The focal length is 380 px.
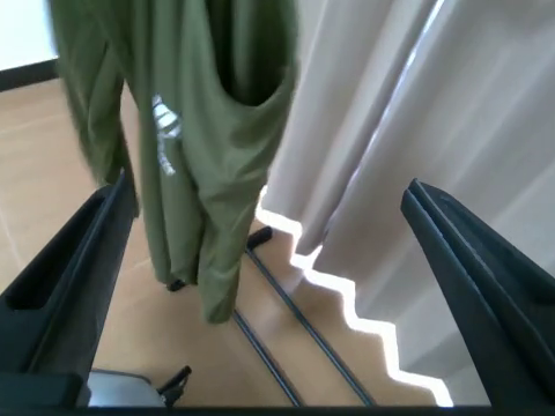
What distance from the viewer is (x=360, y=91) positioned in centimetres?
77.6

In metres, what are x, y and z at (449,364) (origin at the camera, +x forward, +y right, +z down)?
(0.995, 0.437, 0.401)

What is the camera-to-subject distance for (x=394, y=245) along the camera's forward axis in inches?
37.05

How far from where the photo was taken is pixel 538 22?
0.530m

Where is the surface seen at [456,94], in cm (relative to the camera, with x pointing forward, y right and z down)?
(63.9, 29.1, -18.7)

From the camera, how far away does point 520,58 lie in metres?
0.563

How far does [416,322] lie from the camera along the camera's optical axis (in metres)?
1.035

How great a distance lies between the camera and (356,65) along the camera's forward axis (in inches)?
28.51

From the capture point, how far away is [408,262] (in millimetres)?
929

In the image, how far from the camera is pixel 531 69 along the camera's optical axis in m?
0.563

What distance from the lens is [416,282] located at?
0.958 meters
